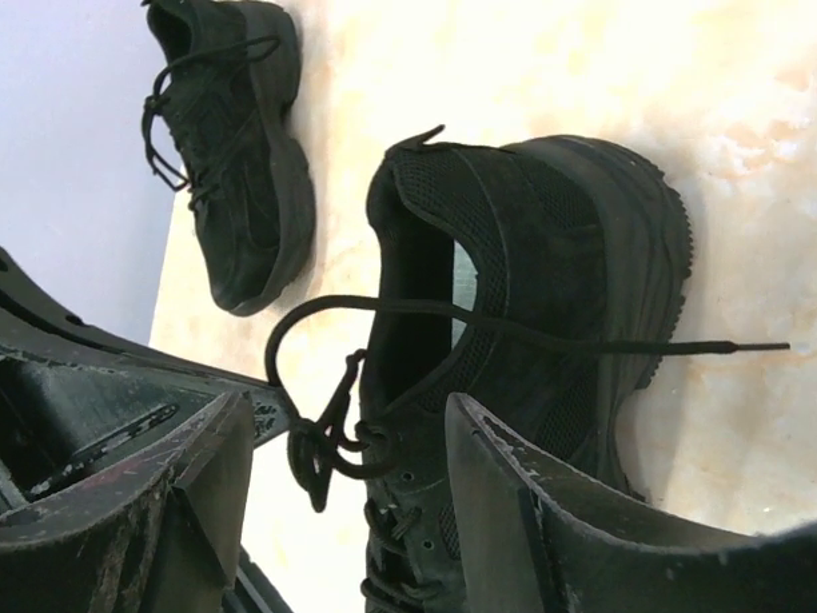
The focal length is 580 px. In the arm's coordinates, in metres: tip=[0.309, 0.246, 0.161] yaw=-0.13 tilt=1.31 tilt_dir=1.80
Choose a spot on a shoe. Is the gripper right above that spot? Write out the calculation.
Shoe: pixel (228, 40)
Going straight down, the gripper lands at: (630, 431)
Gap right in the image ≈ -0.241 m
Gap up in the image ≈ 0.311 m
Image right, in the arm's axes = (cos(yaw), sin(yaw)) = (cos(-0.13), sin(-0.13)) = (0.992, -0.130)
Image up, in the arm's axes = (-sin(yaw), cos(yaw)) = (0.130, 0.992)
Move = gap right × image right + gap up × image up = -0.241 × (0.992, -0.130) + 0.311 × (0.130, 0.992) = (-0.199, 0.340) m
New position = tip + move = (0.309, 0.246) + (-0.199, 0.340) = (0.110, 0.586) m
Length of the move = √((-0.199)² + 0.340²) = 0.394 m
Lined up (within 0.02 m)? 0.394 ≥ 0.02, so no
